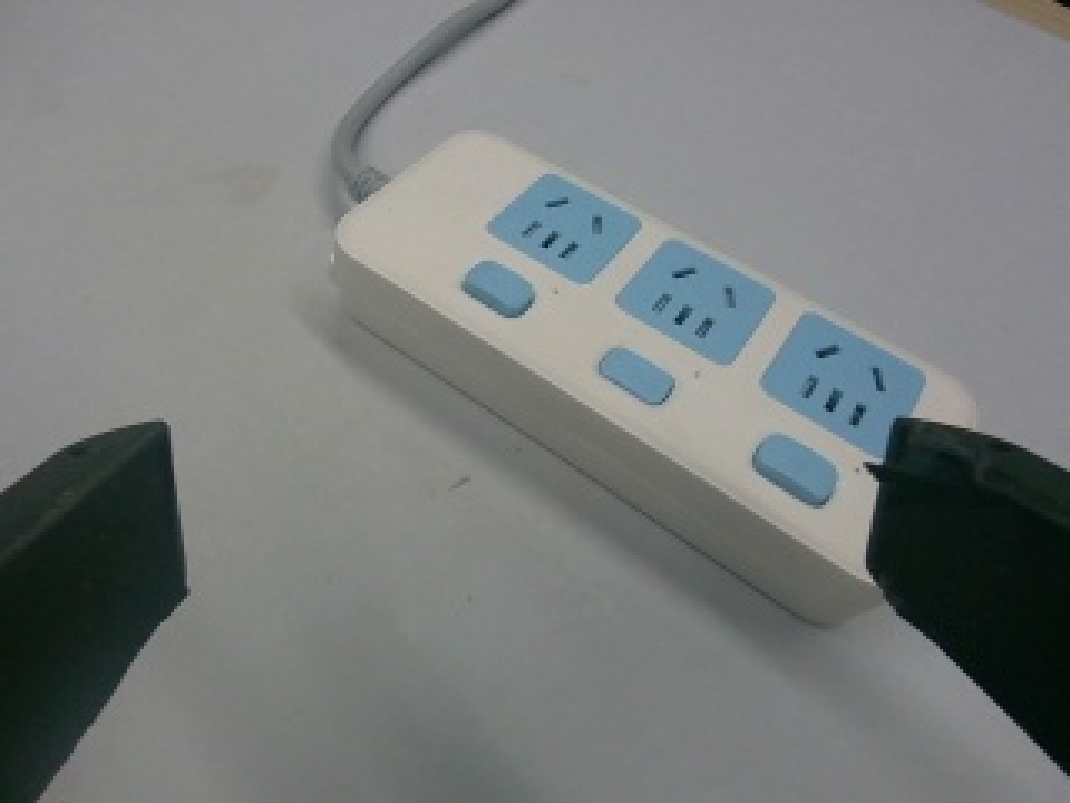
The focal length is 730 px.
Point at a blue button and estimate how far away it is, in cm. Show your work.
Location: (787, 463)
Endpoints: (759, 446), (833, 491)
Span in pixels = √((833 − 759)² + (491 − 446)²) = 87 px
Actual span ≈ 1.9 cm
Depth = focal length × actual span / span in pixels = 730 × 1.9 / 87 = 15.9 cm
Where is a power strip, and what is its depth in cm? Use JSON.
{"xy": [710, 393], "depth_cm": 17.7}
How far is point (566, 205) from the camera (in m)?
0.213
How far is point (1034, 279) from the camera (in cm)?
25.3
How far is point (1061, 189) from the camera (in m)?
0.283
